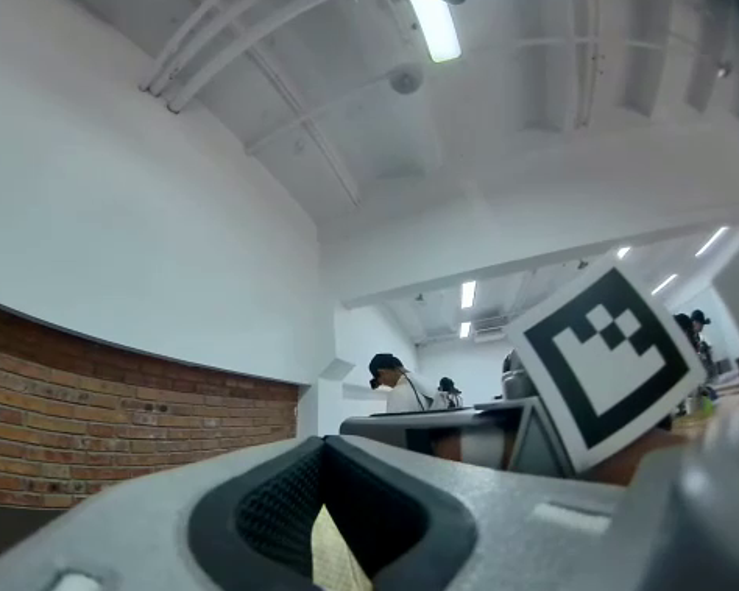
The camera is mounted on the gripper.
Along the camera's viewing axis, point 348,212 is 248 centimetres out.
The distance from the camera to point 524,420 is 8 centimetres.
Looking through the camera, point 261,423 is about 128 centimetres away.
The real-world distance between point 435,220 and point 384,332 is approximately 225 centimetres.
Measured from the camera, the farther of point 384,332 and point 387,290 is point 384,332.
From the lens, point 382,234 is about 224 centimetres away.
